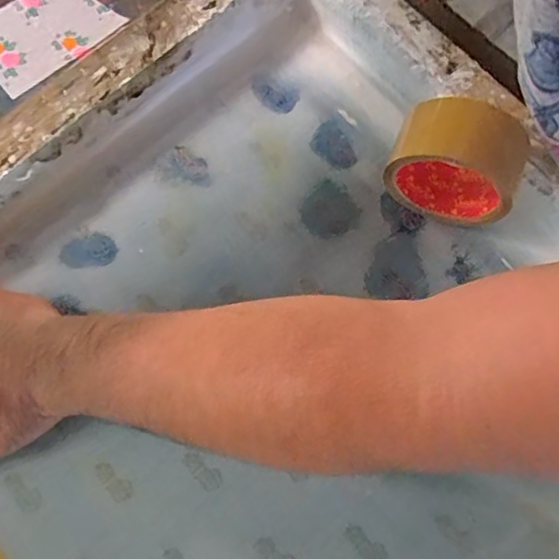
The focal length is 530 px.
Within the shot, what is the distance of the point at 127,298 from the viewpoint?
0.408 m

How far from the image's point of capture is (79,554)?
36.0 centimetres

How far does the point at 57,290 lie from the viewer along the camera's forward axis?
41.0 centimetres

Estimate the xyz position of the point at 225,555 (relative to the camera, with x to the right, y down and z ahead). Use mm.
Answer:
(-37, 190, 363)

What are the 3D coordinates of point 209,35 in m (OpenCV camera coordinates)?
(-0.058, -0.202, 0.435)

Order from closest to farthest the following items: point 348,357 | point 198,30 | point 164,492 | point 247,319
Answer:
point 348,357, point 247,319, point 164,492, point 198,30

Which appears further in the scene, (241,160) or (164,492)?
(241,160)

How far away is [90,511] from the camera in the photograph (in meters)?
0.367

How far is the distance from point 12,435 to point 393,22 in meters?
0.426

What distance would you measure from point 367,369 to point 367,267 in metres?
0.198

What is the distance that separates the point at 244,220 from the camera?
1.402 feet

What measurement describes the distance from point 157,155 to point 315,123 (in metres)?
0.138

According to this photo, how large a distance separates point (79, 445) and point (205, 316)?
164 millimetres

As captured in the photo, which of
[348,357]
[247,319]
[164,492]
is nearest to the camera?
[348,357]

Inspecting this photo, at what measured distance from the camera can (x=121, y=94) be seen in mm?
414

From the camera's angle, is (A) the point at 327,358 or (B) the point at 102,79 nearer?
(A) the point at 327,358

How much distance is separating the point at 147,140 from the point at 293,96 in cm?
13.2

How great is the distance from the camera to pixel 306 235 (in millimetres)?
426

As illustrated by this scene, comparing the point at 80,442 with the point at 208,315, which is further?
the point at 80,442

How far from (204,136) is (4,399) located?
0.253 meters

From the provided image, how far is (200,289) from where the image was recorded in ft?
1.358

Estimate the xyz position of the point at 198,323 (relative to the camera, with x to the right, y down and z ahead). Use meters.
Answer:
(-0.045, 0.024, 0.291)

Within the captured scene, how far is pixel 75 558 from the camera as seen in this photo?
35.9cm
